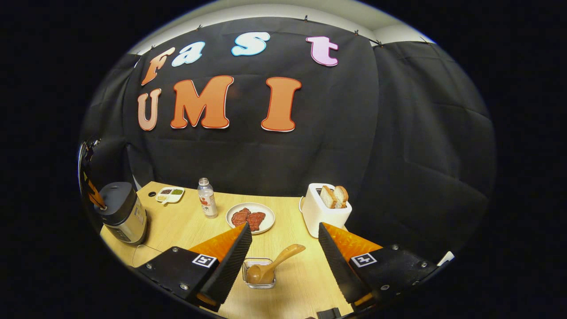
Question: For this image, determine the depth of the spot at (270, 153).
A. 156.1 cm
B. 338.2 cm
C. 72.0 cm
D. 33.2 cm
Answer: C.

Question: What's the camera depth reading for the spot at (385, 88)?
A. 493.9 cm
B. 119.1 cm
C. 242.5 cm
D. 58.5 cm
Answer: D.

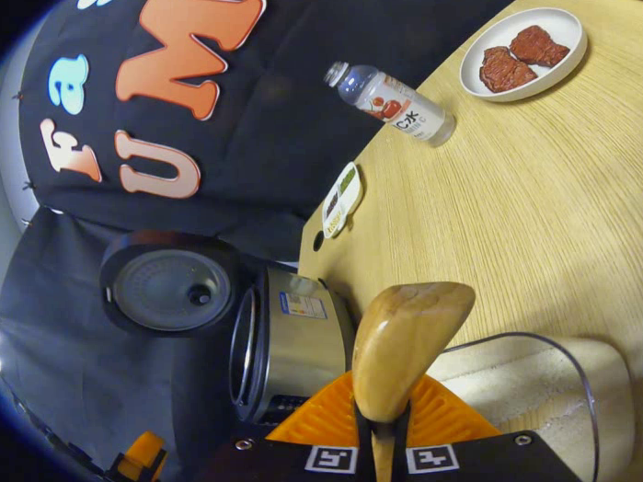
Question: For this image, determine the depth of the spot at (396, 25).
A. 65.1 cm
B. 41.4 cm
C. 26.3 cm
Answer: B.

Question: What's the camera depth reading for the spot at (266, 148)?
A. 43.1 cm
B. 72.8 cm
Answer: B.

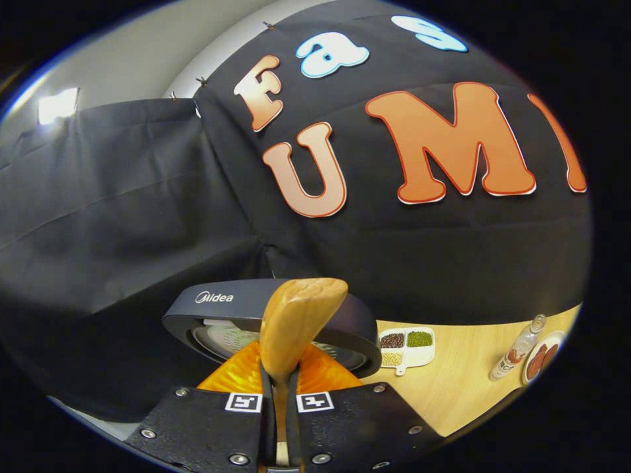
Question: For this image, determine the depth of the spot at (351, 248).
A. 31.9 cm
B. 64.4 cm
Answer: B.

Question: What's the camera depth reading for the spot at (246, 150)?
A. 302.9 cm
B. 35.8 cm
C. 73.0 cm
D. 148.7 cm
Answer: C.

